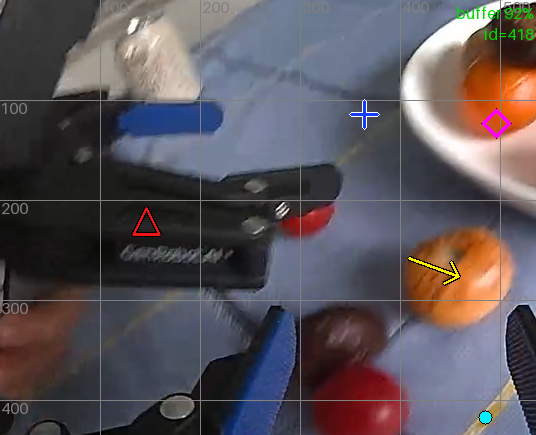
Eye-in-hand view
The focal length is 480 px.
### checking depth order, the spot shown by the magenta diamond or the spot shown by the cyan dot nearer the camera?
spot shown by the cyan dot

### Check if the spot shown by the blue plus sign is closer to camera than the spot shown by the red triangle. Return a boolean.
False

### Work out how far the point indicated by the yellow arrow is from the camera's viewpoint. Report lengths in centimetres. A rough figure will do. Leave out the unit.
16

